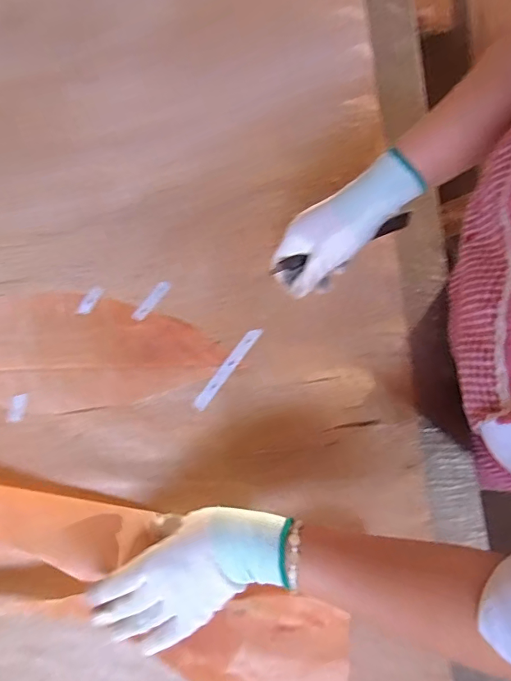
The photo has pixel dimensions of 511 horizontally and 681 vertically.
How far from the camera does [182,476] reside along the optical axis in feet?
1.54

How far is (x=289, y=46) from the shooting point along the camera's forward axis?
25.56 inches

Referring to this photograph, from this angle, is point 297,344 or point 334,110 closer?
point 297,344

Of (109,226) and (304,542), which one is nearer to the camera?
(304,542)

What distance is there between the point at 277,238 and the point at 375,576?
0.38 metres

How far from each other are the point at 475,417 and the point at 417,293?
0.885 feet

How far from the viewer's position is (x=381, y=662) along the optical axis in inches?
17.27

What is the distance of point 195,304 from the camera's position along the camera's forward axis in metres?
0.53

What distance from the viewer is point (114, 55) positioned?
613 millimetres

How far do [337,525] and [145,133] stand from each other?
530 mm

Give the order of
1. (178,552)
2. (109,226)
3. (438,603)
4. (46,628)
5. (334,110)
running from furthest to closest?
1. (334,110)
2. (109,226)
3. (46,628)
4. (178,552)
5. (438,603)

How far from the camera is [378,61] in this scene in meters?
0.66

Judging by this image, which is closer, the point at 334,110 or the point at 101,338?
the point at 101,338

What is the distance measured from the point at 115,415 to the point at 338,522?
266 mm

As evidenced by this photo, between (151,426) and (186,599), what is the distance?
178 millimetres

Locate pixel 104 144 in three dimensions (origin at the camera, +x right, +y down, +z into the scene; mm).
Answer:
(-195, -251, 582)

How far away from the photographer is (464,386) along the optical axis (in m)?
0.33

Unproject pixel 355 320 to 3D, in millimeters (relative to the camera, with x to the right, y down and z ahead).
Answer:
(118, -22, 544)

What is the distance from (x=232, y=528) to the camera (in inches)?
14.77

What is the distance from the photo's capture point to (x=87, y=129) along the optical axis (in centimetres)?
58.3

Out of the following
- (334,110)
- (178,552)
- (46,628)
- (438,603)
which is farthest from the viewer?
(334,110)

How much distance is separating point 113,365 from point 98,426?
0.231 feet

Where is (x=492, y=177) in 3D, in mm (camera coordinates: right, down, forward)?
(170, -116, 343)
